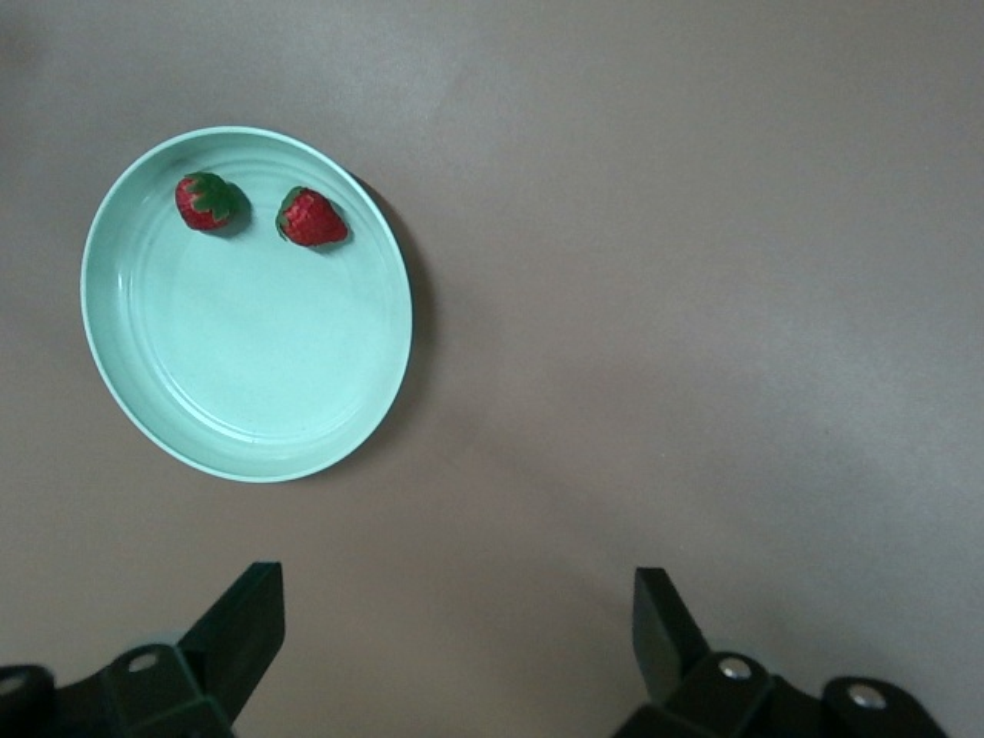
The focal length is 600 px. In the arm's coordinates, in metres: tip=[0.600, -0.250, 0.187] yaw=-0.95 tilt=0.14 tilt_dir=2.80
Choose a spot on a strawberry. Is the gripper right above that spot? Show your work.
Strawberry: pixel (309, 222)
Where the gripper would land: (516, 427)
Error right in the picture ~ -0.105 m
Error up in the picture ~ 0.118 m
Picture right, in the arm's axes = (cos(yaw), sin(yaw)) = (cos(-0.95), sin(-0.95)) = (0.582, -0.813)
Picture up, in the arm's axes = (-sin(yaw), cos(yaw)) = (0.813, 0.582)
Move = error right * picture right + error up * picture up = -0.105 * (0.582, -0.813) + 0.118 * (0.813, 0.582) = (0.035, 0.154) m
New position = tip + move = (0.600, -0.250) + (0.035, 0.154) = (0.635, -0.096) m
Length of the move = sqrt(0.035**2 + 0.154**2) = 0.158 m
Lined up (within 0.02 m)? 0.158 >= 0.02, so no
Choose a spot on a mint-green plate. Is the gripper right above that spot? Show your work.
Mint-green plate: pixel (254, 349)
Where the gripper would land: (516, 427)
Error right in the picture ~ -0.157 m
Error up in the picture ~ 0.047 m
Picture right, in the arm's axes = (cos(yaw), sin(yaw)) = (cos(-0.95), sin(-0.95)) = (0.582, -0.813)
Picture up, in the arm's axes = (-sin(yaw), cos(yaw)) = (0.813, 0.582)
Move = error right * picture right + error up * picture up = -0.157 * (0.582, -0.813) + 0.047 * (0.813, 0.582) = (-0.053, 0.155) m
New position = tip + move = (0.600, -0.250) + (-0.053, 0.155) = (0.547, -0.095) m
Length of the move = sqrt((-0.053)**2 + 0.155**2) = 0.164 m
Lined up (within 0.02 m)? 0.164 >= 0.02, so no
